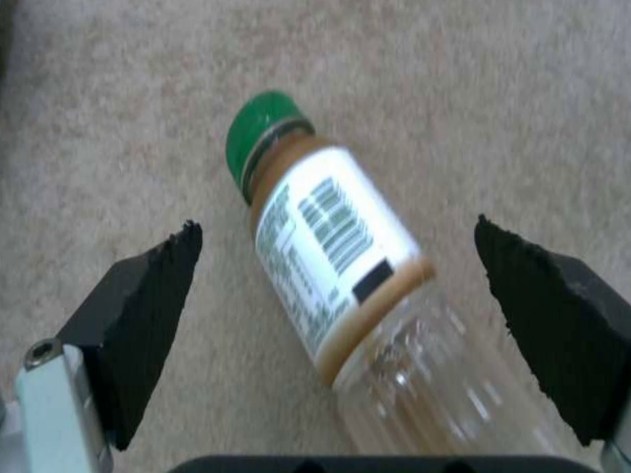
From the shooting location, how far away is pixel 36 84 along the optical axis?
0.221 meters

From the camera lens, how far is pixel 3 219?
0.605ft

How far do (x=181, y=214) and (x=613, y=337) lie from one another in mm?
173

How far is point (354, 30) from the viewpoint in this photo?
0.214 meters

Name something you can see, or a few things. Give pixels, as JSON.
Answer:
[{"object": "green-capped clear bottle", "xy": [327, 262]}]

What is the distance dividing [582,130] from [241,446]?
20.3 cm

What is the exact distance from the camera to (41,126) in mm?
208

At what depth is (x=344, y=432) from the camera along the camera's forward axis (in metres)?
0.135

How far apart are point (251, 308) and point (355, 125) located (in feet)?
0.308

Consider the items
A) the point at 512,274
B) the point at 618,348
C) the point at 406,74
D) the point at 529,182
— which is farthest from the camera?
the point at 406,74

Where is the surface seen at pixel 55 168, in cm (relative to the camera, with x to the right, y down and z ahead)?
(-15.2, -3.0, 19.5)

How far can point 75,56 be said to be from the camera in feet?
0.745

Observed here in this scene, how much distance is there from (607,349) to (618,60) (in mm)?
182

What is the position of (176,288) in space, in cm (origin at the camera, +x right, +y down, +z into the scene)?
(-4.2, 1.2, 10.3)

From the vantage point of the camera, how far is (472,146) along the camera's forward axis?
0.178 metres

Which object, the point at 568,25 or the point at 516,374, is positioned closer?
the point at 516,374

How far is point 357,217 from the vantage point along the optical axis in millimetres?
116

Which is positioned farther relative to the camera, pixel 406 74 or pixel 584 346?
pixel 406 74
